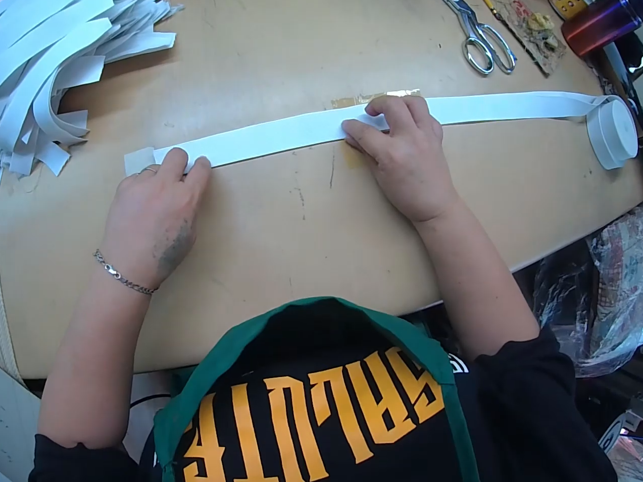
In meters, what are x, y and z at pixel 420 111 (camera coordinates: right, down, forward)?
(0.089, -0.110, 0.242)

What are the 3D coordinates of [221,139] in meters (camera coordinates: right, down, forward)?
(-0.093, -0.097, 0.275)

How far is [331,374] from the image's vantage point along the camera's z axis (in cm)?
22.4

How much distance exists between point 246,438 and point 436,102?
0.351 meters

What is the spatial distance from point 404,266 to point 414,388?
13.5cm

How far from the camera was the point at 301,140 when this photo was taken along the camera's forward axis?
11.23 inches

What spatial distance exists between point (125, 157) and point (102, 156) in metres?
0.032

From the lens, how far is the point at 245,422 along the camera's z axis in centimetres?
17.9

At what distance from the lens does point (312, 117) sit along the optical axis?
0.287 metres

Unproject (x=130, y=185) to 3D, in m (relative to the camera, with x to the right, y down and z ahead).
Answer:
(-0.142, -0.042, 0.198)

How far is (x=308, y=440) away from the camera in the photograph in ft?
0.605

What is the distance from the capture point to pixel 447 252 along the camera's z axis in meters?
0.259

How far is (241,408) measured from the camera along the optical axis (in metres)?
0.186

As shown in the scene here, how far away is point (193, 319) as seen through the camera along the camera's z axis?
0.273 metres

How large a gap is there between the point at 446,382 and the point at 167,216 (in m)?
0.221

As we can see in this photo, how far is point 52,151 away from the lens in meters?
0.241
